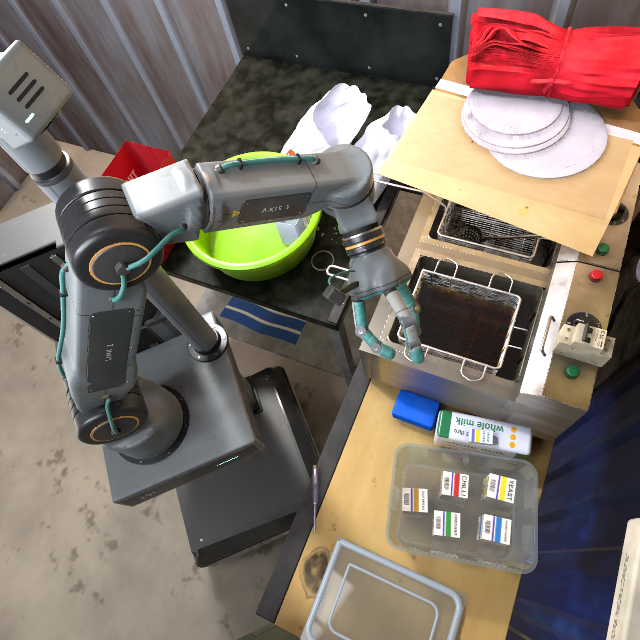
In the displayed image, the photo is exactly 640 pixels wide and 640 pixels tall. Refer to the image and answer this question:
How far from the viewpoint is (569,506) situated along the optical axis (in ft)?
3.86

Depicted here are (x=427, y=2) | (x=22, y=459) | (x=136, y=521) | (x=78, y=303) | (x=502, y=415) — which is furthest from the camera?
(x=22, y=459)

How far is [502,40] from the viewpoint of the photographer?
106.3cm

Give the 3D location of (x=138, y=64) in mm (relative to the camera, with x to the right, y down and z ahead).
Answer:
(-690, -972, 1918)

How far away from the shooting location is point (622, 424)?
1.00 m

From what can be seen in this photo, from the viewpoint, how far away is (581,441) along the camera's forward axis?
1.32 m

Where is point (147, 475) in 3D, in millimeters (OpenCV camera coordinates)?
(-336, 302, 981)

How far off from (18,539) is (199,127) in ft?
5.34

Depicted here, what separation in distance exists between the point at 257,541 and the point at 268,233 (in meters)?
0.95

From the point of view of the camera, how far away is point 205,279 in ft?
4.26

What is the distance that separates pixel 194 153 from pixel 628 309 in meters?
1.24

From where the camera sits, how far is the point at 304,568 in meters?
1.05

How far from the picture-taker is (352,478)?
1.11 meters

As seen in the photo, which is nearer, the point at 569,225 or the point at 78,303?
the point at 78,303

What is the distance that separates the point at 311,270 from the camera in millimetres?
1263

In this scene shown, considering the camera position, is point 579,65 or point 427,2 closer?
point 579,65

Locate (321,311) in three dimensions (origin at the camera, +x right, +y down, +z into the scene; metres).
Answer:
(0.004, -0.020, 1.209)

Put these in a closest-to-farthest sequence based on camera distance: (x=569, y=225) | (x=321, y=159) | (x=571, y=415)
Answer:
(x=321, y=159), (x=571, y=415), (x=569, y=225)

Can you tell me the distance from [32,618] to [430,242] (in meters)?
1.84

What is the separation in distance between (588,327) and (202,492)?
1233mm

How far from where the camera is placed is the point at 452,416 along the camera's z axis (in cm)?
104.3

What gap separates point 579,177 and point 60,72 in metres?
2.15
